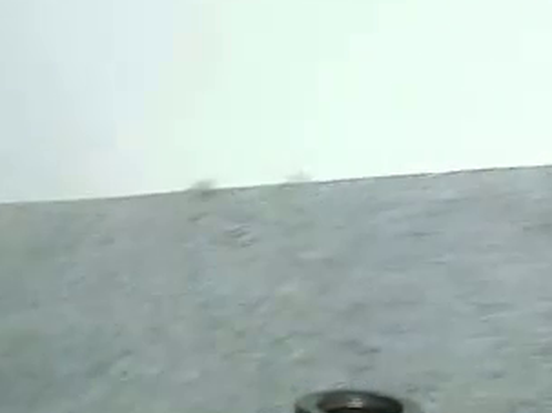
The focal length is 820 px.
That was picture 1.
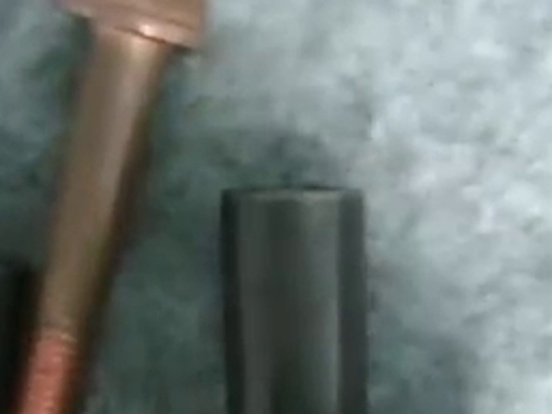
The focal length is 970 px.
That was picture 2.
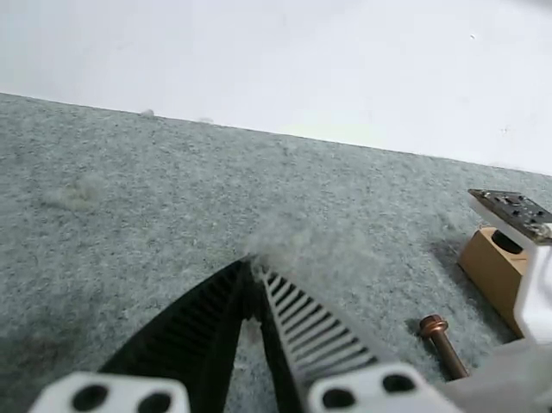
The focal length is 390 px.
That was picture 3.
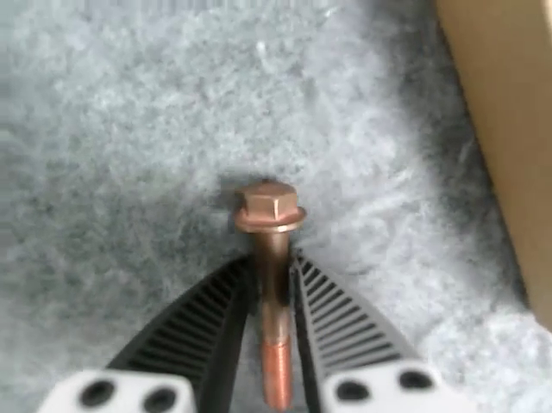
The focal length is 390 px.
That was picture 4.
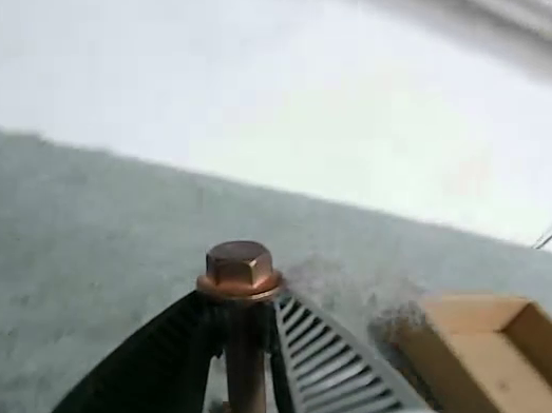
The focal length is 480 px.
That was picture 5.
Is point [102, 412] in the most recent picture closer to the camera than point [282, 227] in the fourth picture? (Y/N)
Y.
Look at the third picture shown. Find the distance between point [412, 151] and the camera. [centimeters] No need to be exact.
~50 cm.
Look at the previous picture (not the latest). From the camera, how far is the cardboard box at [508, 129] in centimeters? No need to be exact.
~11 cm.
